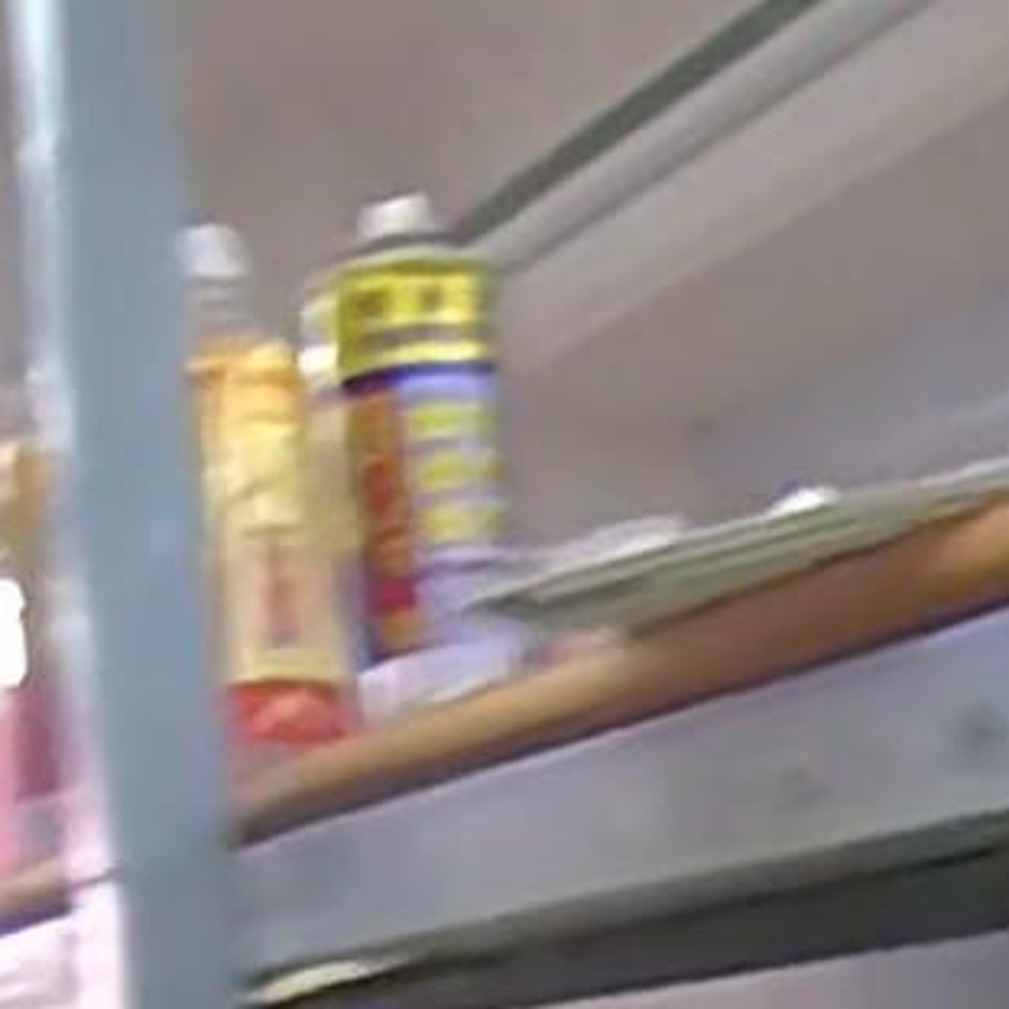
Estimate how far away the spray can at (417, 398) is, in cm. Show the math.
Edges: (400, 195), (432, 645)
Real size: about 15.6 cm
Apparent size = sqrt((432 - 400)^2 + (645 - 195)^2) = 451 px
Focal length: about 2440 px
Distance = focal length * real size / apparent size = 2440 * 15.6 / 451 = 84.4 cm
